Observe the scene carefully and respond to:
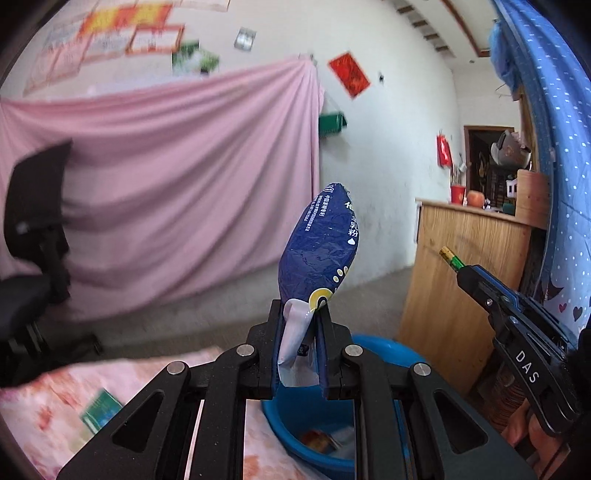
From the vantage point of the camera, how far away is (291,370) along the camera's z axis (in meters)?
0.09

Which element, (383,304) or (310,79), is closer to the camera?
(310,79)

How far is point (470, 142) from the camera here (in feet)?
8.69

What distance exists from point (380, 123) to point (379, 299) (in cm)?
134.7

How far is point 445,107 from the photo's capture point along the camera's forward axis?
7.190ft

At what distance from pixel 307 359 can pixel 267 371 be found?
0.110 ft

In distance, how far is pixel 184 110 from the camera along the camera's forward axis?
76.0 centimetres

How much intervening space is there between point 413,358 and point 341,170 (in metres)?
1.27

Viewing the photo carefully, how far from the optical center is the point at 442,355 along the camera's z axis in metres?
0.64

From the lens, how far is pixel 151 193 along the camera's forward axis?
2.530ft

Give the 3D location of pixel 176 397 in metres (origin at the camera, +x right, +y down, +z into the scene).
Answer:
(-0.036, 0.045, 0.050)

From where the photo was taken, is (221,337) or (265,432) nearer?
(265,432)

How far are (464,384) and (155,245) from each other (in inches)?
53.18

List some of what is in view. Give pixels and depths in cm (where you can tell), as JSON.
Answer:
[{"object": "flowered pink cloth", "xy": [48, 398]}, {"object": "wooden cabinet", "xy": [449, 314], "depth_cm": 62.1}, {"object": "black office chair", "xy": [33, 221]}, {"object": "pink sheet", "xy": [177, 177], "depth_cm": 81.8}, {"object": "green box", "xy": [100, 408]}, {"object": "dark blue foil packet", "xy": [318, 243], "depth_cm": 13.2}]

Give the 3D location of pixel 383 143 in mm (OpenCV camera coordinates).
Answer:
(686, -835, 1557)

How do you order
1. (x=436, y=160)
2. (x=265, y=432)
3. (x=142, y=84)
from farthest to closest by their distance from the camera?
(x=436, y=160) → (x=142, y=84) → (x=265, y=432)

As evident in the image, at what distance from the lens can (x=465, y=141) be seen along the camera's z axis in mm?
2705

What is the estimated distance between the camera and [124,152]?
673 mm
